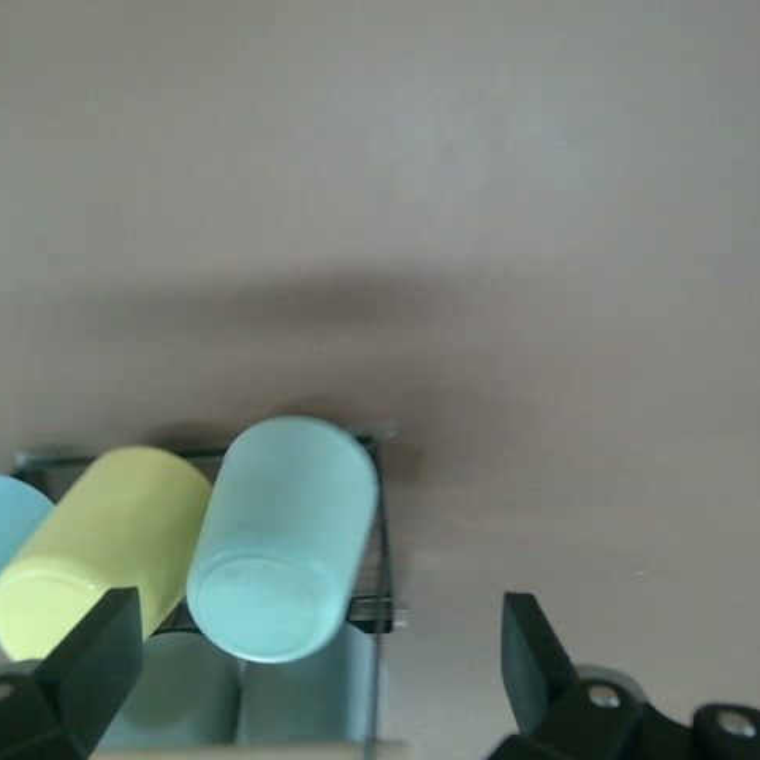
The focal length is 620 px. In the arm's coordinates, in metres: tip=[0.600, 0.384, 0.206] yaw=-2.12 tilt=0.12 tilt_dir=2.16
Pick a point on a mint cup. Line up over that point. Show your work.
Mint cup: at (282, 535)
Going straight down, the gripper lands at: (351, 476)
Error right in the image ≈ -0.021 m
Error up in the image ≈ -0.006 m
Image right, in the arm's axes = (cos(yaw), sin(yaw)) = (cos(-2.12), sin(-2.12)) = (-0.522, -0.853)
Image up, in the arm's axes = (-sin(yaw), cos(yaw)) = (0.853, -0.522)
Move = error right × image right + error up × image up = -0.021 × (-0.522, -0.853) + (-0.006) × (0.853, -0.522) = (0.006, 0.021) m
Target = tip + move = (0.600, 0.384) + (0.006, 0.021) = (0.606, 0.405) m
Distance to move = √(0.006² + 0.021²) = 0.022 m
Lined up before the move (within 0.02 m)? 0.022 ≥ 0.02, so no
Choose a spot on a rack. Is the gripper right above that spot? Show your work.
Rack: at (380, 610)
Going straight down, the gripper lands at: (351, 476)
Error right in the image ≈ 0.009 m
Error up in the image ≈ -0.133 m
Image right, in the arm's axes = (cos(yaw), sin(yaw)) = (cos(-2.12), sin(-2.12)) = (-0.522, -0.853)
Image up, in the arm's axes = (-sin(yaw), cos(yaw)) = (0.853, -0.522)
Move = error right × image right + error up × image up = 0.009 × (-0.522, -0.853) + (-0.133) × (0.853, -0.522) = (-0.118, 0.062) m
Target = tip + move = (0.600, 0.384) + (-0.118, 0.062) = (0.482, 0.446) m
Distance to move = √((-0.118)² + 0.062²) = 0.133 m
Lined up (within 0.02 m)? 0.133 ≥ 0.02, so no
